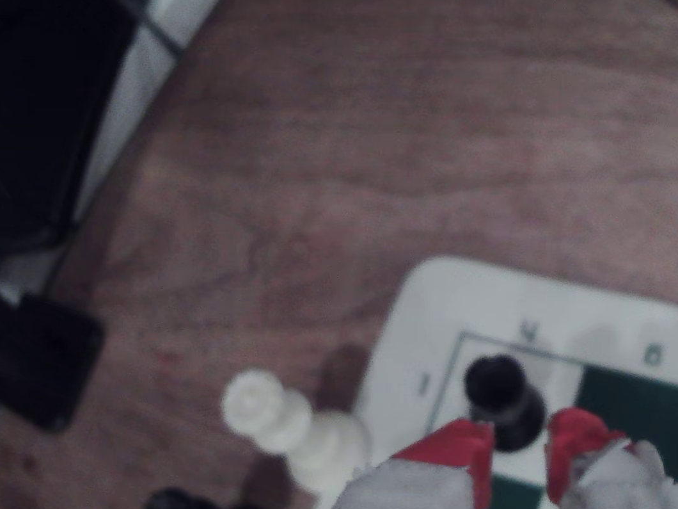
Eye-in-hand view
Can the camera see the desk right now?

yes

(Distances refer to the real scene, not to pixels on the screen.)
Give an estimate of the distance between the point at (149, 438) and the point at (60, 34).

229 mm

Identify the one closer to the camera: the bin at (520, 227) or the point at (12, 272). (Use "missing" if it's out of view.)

missing

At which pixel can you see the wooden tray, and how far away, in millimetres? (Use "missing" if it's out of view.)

missing

Please tell me the depth of the point at (11, 48) as seen from the camera.

383 mm

